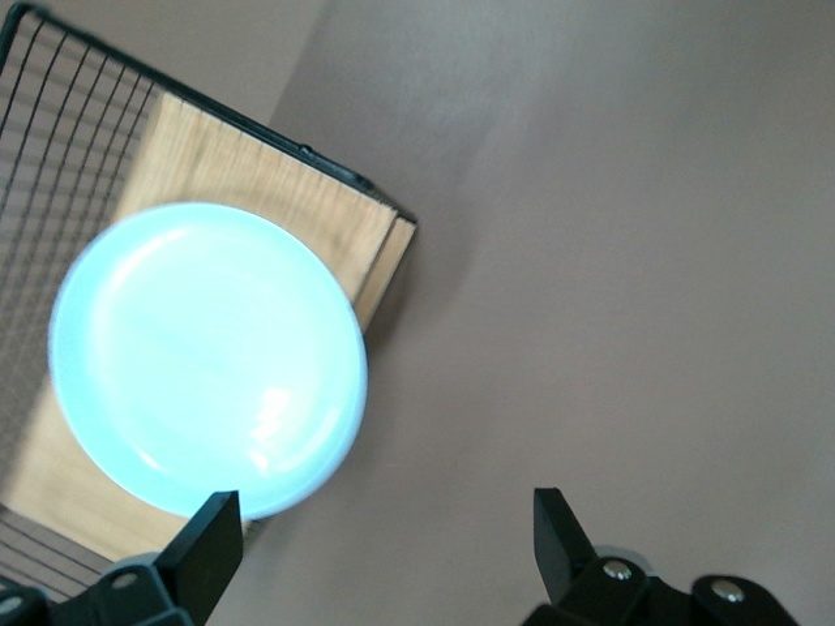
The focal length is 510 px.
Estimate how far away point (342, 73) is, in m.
0.426
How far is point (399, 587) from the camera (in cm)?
49.3
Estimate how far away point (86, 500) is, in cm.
32.9
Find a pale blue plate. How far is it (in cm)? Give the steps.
Pixel: (206, 352)
Edges: (50, 360), (364, 360)
Span in pixels = 364 - 50 = 314 px
Actual span ≈ 18.7 cm
Distance = focal length · actual span / span in pixels = 510 · 18.7 / 314 = 30.4 cm
